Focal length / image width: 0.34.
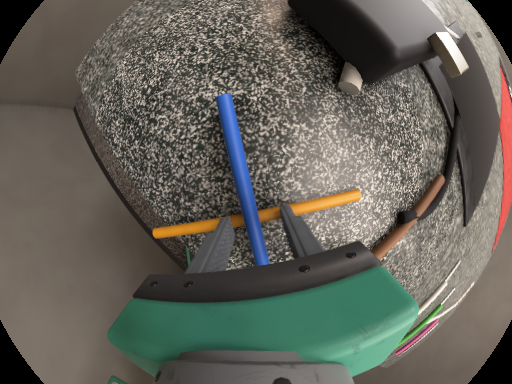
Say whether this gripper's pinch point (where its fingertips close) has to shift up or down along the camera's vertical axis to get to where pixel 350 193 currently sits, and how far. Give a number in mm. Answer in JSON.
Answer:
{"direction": "up", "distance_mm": 30}

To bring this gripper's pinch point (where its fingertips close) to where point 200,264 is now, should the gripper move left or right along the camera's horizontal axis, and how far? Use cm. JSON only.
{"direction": "left", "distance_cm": 3.5}

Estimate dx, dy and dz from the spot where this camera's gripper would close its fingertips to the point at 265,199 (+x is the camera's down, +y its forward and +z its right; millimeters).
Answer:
(-23, 8, 10)

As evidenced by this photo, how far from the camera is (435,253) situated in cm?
21.7

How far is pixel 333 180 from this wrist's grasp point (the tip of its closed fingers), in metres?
0.100

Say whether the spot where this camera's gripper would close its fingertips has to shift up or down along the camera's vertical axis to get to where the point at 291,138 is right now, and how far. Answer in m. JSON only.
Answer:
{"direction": "up", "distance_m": 0.089}

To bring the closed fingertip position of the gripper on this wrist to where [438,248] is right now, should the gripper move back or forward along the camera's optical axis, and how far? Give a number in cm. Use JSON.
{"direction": "forward", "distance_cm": 3.1}

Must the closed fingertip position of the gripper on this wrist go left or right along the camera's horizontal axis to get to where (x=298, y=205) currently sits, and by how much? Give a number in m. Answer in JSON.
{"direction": "right", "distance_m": 0.045}

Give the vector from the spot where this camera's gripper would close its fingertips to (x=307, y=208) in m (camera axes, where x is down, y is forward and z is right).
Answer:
(-0.014, -0.004, 0.055)

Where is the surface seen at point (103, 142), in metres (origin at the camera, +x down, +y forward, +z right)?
(-0.356, 0.858, -1.095)

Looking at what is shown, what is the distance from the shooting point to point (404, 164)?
0.585 feet

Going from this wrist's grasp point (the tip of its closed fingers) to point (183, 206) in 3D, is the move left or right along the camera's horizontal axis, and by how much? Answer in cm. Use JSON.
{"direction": "left", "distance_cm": 8.8}

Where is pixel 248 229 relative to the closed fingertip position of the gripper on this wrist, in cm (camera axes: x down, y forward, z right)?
(0.6, -1.2, -0.8)

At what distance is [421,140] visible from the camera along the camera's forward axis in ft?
0.554

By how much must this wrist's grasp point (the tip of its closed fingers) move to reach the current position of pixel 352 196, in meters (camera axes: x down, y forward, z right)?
(-0.027, -0.007, 0.110)

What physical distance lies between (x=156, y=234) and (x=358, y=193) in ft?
0.824

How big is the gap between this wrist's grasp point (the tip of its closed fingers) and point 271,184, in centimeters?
4.3

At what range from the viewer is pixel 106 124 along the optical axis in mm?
169
